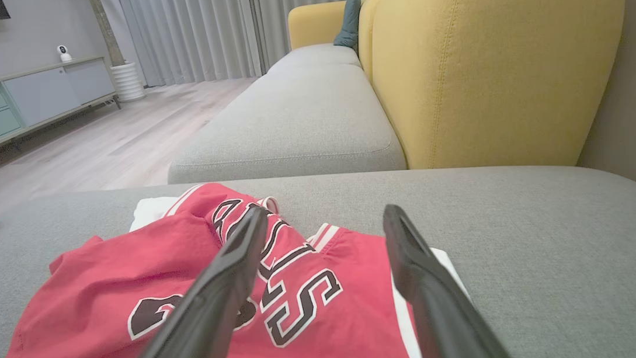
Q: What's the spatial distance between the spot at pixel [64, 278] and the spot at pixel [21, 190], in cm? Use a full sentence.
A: Measured point to point, the spot at pixel [64, 278] and the spot at pixel [21, 190] are 177.1 centimetres apart.
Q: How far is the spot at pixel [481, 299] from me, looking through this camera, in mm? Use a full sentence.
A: The camera sees the spot at pixel [481, 299] at a depth of 228 millimetres.
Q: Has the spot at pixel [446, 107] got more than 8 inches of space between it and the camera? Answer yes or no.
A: yes
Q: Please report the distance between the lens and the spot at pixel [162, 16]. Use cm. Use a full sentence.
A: The depth of the spot at pixel [162, 16] is 341.1 centimetres.
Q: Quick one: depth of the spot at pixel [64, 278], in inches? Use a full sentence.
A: Relative to the camera, the spot at pixel [64, 278] sits at a depth of 9.7 inches.
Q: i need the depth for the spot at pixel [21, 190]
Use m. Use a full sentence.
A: Looking through the camera, the spot at pixel [21, 190] is about 1.438 metres away.
